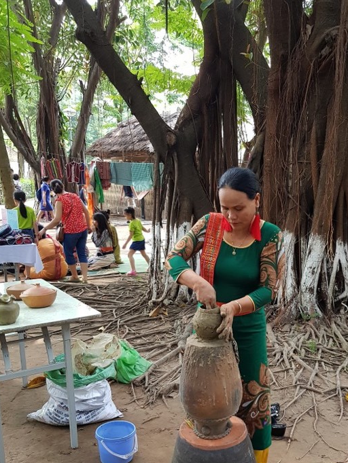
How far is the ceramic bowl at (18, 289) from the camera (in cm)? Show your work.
Endpoints: (27, 282), (15, 299)
Actual size ≈ 15.4 cm
Size in pixels = √((27 − 15)² + (299 − 282)²) = 21 px
Focal length ≈ 450 px
Depth = focal length × actual size / size in pixels = 450 × 15.4 / 21 = 330.0 cm
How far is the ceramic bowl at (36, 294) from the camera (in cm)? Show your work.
Endpoints: (20, 295), (56, 295)
Actual size ≈ 24.9 cm
Size in pixels = 56 − 20 = 36 px
Depth = focal length × actual size / size in pixels = 450 × 24.9 / 36 = 311.2 cm
